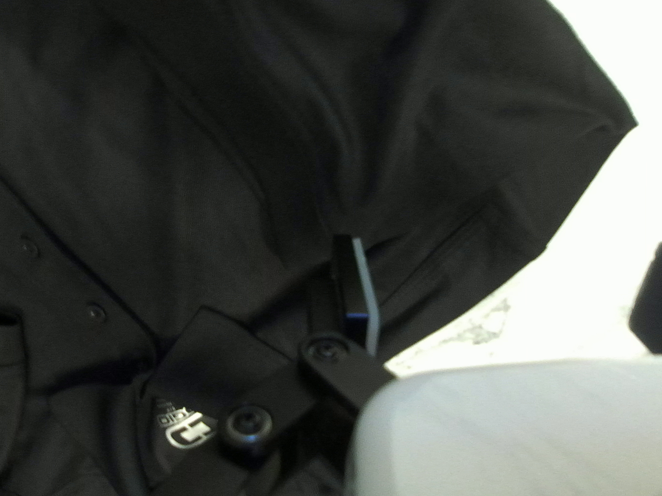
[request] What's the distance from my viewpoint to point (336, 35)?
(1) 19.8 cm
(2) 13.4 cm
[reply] (1) 19.8 cm
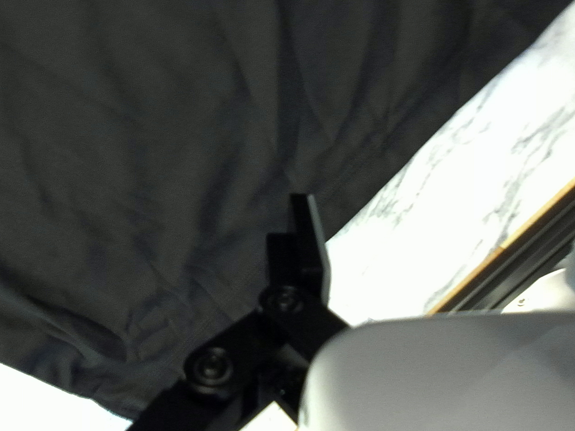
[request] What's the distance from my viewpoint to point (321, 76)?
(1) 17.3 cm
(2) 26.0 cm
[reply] (2) 26.0 cm
